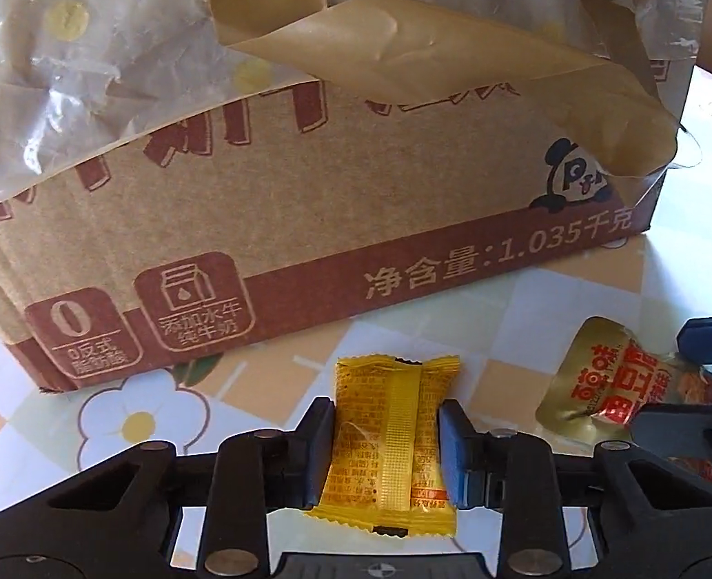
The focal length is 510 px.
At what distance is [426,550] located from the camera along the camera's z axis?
134mm

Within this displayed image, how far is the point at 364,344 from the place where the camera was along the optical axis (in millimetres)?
198

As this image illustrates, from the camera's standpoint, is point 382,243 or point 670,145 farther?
point 382,243

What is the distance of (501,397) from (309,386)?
0.07 metres

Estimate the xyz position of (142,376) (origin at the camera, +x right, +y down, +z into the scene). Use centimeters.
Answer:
(-8.7, 3.5, 19.4)

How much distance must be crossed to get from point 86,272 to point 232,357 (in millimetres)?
69

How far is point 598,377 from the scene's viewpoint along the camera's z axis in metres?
0.17

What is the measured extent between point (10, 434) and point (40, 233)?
0.10 meters

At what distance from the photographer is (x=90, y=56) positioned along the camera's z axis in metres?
0.11

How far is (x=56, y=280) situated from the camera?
14.8 cm

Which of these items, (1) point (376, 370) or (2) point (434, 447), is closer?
(2) point (434, 447)

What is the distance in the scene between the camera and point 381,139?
0.494 ft

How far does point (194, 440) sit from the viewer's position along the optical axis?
0.17 m

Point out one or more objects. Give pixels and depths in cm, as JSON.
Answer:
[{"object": "gold packet", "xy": [613, 382], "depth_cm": 16.4}, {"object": "yellow snack packet", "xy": [386, 444], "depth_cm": 14.3}, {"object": "cardboard box", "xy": [324, 209], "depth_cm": 16.3}]

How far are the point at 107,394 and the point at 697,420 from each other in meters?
0.21

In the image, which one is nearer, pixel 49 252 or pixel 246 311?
pixel 49 252

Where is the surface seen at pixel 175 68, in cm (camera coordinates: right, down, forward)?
(-4.5, -5.5, 11.5)

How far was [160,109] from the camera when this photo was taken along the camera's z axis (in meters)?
0.12
